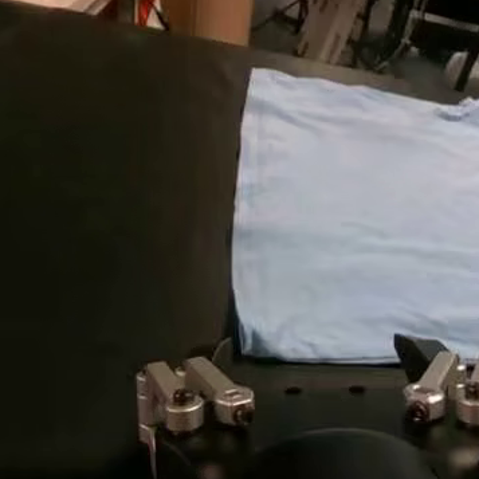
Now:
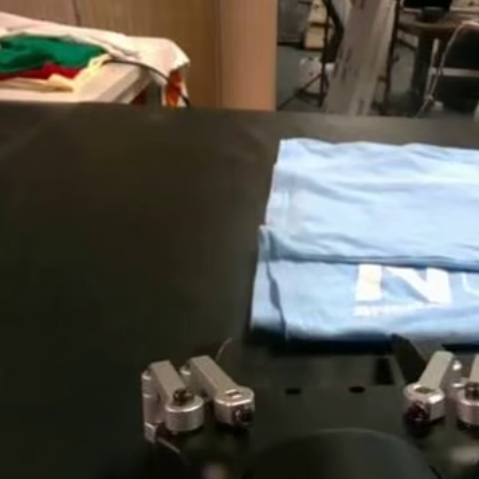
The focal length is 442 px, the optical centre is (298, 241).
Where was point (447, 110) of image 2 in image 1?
[422, 58]
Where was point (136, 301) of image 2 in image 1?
[116, 204]
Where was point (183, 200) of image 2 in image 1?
[156, 124]
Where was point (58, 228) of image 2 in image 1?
[46, 135]
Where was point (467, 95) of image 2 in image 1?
[444, 45]
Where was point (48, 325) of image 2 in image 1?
[46, 215]
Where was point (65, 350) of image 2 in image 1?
[61, 235]
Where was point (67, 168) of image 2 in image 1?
[49, 78]
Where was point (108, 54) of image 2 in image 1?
out of view
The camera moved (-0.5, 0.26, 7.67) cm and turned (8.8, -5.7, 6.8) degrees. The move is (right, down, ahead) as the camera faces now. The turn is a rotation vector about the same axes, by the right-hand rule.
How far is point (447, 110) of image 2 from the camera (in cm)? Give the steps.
Match in image 1: (422, 58)
Lens distortion: small
Corrected for the turn = (422, 58) rotated by (-8.8, 5.7, -6.8) degrees = (445, 114)
Disparity in y = 114 − 110 = 4 px, too small to triangulate
Depth ≈ 365.7 cm
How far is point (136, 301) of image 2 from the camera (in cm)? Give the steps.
Match in image 1: (116, 204)
Lens distortion: small
Corrected for the turn = (116, 204) rotated by (-8.8, 5.7, -6.8) degrees = (166, 291)
Disparity in x = 166 − 136 = 30 px
Pixels from centre = 166 − 298 = -132 px
Depth = (focal length × move right − pixels from centre × move ahead) / disparity = (442 × (-0.5) − (-132) × 7.67) / 30 = (-221 − (-1012.44)) / 30 = 791.44 / 30 = 26.4 cm
